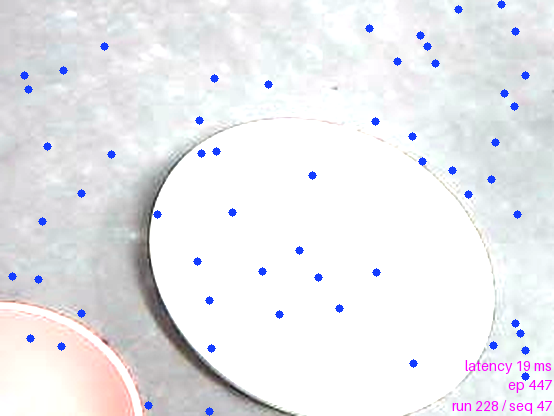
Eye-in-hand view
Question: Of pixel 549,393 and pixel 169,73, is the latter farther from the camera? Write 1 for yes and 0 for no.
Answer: 1

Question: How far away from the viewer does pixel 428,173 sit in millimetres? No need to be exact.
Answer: 559

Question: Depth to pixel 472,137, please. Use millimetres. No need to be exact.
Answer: 626

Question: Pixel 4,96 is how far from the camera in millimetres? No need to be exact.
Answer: 537

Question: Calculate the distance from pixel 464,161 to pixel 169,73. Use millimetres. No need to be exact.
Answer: 210

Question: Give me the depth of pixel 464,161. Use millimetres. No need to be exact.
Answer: 608

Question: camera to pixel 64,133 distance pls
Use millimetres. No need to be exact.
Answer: 531

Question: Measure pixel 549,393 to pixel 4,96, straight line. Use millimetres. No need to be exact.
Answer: 367

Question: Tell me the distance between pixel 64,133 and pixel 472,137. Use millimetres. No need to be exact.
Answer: 282

